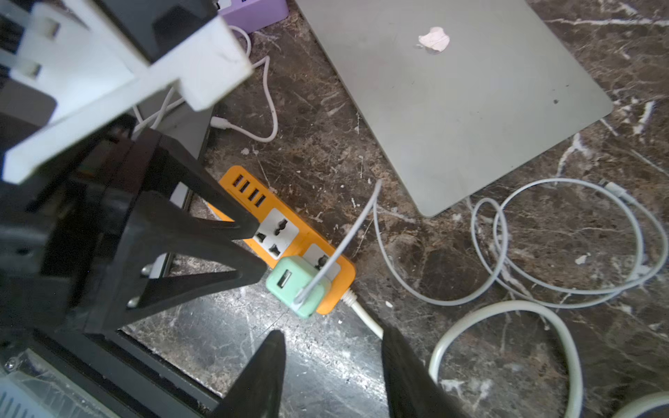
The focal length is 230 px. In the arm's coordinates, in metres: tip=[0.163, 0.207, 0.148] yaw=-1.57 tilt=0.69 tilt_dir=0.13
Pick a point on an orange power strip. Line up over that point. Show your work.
Orange power strip: pixel (344, 286)
Going straight down, the gripper lands at: (348, 299)
Gap right in the picture: about -0.003 m
Gap up in the picture: about 0.010 m
Picture right, in the arm's axes = (cos(yaw), sin(yaw)) = (cos(-1.57), sin(-1.57)) = (0.001, -1.000)
Picture up, in the arm's axes = (-sin(yaw), cos(yaw)) = (1.000, 0.001)
Move = gap right * picture right + gap up * picture up = -0.003 * (0.001, -1.000) + 0.010 * (1.000, 0.001) = (0.010, 0.003) m
Target = tip + move = (0.163, 0.207) + (0.010, 0.003) = (0.173, 0.210) m
Distance to move = sqrt(0.010^2 + 0.003^2) = 0.010 m
Lined up before the move (within 0.02 m)? 0.010 < 0.02, so yes
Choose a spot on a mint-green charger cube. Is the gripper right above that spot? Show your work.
Mint-green charger cube: pixel (297, 286)
Going straight down, the gripper lands at: (348, 299)
Gap right in the picture: about -0.033 m
Gap up in the picture: about 0.013 m
Picture right, in the arm's axes = (cos(yaw), sin(yaw)) = (cos(-1.57), sin(-1.57)) = (0.001, -1.000)
Picture up, in the arm's axes = (-sin(yaw), cos(yaw)) = (1.000, 0.001)
Move = gap right * picture right + gap up * picture up = -0.033 * (0.001, -1.000) + 0.013 * (1.000, 0.001) = (0.013, 0.033) m
Target = tip + move = (0.163, 0.207) + (0.013, 0.033) = (0.176, 0.240) m
Distance to move = sqrt(0.013^2 + 0.033^2) = 0.035 m
Lined up (within 0.02 m)? 0.035 >= 0.02, so no
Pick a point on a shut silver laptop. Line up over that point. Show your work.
Shut silver laptop: pixel (452, 101)
Going straight down, the gripper lands at: (348, 299)
Gap right in the picture: about 0.108 m
Gap up in the picture: about 0.182 m
Picture right, in the arm's axes = (cos(yaw), sin(yaw)) = (cos(-1.57), sin(-1.57)) = (0.001, -1.000)
Picture up, in the arm's axes = (-sin(yaw), cos(yaw)) = (1.000, 0.001)
Move = gap right * picture right + gap up * picture up = 0.108 * (0.001, -1.000) + 0.182 * (1.000, 0.001) = (0.182, -0.108) m
Target = tip + move = (0.163, 0.207) + (0.182, -0.108) = (0.345, 0.099) m
Distance to move = sqrt(0.182^2 + (-0.108)^2) = 0.212 m
Lined up before the move (within 0.02 m)? 0.212 >= 0.02, so no
